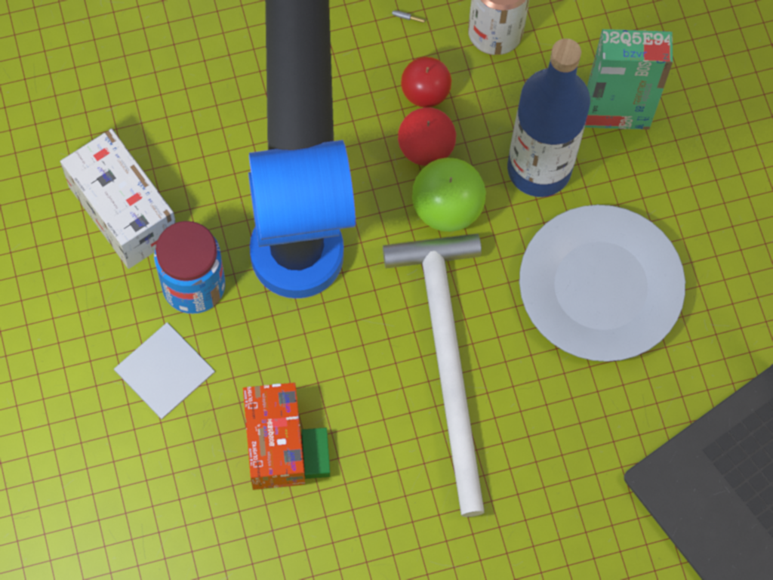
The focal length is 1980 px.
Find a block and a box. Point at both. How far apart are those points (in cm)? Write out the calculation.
Block: pixel (315, 453), depth: about 218.3 cm
Box: pixel (118, 197), depth: about 222.1 cm
Gap across the image: about 36.0 cm
Depth gap = 222.1 - 218.3 = 3.8 cm
Distance = sqrt(gap across the image^2 + depth gap^2) = sqrt(36.0^2 + 3.8^2) = 36.2 cm
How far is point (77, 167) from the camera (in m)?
2.232
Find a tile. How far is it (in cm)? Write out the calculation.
Position in the image: (164, 371)
Edge pixels: (137, 394), (190, 347)
Span in pixels = sqrt((190 - 137)^2 + (394 - 347)^2) = 71 px
Real span: about 8.0 cm
Depth = focal length * real span / span in pixels = 1980 * 8.0 / 71 = 223.1 cm
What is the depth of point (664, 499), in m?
2.183
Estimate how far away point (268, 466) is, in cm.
214.2
